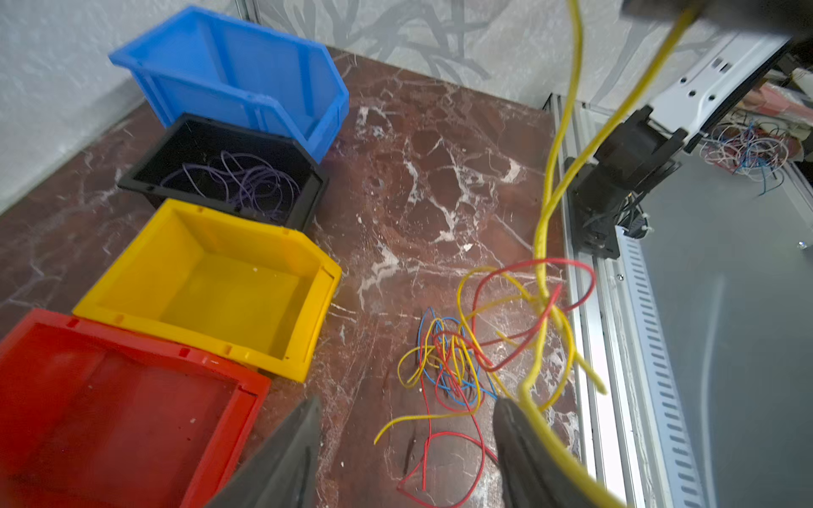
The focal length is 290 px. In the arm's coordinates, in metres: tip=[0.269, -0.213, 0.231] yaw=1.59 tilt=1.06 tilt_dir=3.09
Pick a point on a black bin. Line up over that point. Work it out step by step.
Black bin: pixel (308, 194)
Spot straight below the gripper: (375, 440)
Offset right in the picture ≈ -0.104 m
Offset up in the picture ≈ 0.254 m
Picture right, in the arm's axes = (cos(yaw), sin(yaw)) = (cos(1.59), sin(1.59)) = (-0.019, 1.000)
Picture up, in the arm's axes = (-sin(yaw), cos(yaw)) = (-1.000, -0.019)
Move = offset right * picture right + offset up * picture up = -0.104 * (-0.019, 1.000) + 0.254 * (-1.000, -0.019) = (-0.252, -0.109) m
Target = tip + move = (0.269, -0.213) + (-0.252, -0.109) = (0.017, -0.322) m
Length of the move = sqrt((-0.252)^2 + (-0.109)^2) = 0.275 m
Lined up before moving (within 0.02 m)? 0.275 >= 0.02, so no
